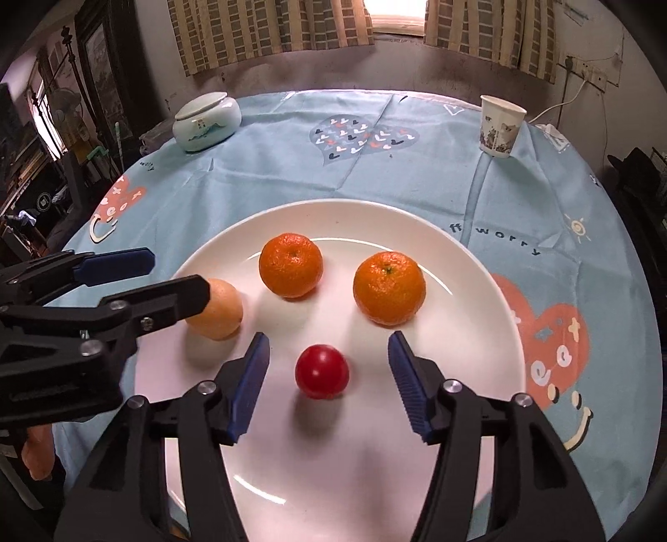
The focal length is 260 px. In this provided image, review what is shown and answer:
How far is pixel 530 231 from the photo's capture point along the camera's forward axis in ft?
0.660

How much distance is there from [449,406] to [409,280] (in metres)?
0.084

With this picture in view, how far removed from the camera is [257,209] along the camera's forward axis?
0.261 meters

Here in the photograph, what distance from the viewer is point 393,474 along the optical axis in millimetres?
111

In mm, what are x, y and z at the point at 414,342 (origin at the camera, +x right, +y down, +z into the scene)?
(55, 46, 157)

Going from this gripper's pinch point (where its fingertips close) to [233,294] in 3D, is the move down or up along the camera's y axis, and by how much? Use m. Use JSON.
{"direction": "up", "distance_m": 0.022}

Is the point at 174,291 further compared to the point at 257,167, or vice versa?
the point at 257,167

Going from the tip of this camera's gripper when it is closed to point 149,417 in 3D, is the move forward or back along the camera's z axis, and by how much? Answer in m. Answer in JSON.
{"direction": "back", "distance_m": 0.072}

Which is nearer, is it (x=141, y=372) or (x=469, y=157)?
(x=141, y=372)

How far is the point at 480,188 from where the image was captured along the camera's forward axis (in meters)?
0.246

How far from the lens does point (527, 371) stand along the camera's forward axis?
0.133 meters

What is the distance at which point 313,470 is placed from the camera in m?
0.118

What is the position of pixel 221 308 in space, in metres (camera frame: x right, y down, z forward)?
(-0.072, 0.024, 0.158)

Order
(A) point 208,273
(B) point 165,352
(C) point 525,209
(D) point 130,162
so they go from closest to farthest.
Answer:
1. (B) point 165,352
2. (A) point 208,273
3. (C) point 525,209
4. (D) point 130,162

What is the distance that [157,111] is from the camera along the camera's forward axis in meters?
1.061

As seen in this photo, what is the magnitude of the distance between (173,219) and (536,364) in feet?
1.306

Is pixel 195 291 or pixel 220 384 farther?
pixel 195 291

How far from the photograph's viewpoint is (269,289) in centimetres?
19.2

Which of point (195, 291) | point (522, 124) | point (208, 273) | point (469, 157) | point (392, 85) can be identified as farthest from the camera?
point (392, 85)

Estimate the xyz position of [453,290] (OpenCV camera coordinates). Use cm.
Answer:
(8.5, 1.3, 16.3)

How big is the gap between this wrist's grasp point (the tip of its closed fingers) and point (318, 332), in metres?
0.043

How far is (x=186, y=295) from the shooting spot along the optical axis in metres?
0.103

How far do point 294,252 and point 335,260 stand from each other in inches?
1.64

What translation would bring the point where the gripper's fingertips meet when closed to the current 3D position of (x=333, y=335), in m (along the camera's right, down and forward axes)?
(0.001, 0.005, 0.039)

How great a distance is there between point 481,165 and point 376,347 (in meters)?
0.274

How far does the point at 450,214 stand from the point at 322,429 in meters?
0.216

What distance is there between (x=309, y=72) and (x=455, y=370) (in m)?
1.115
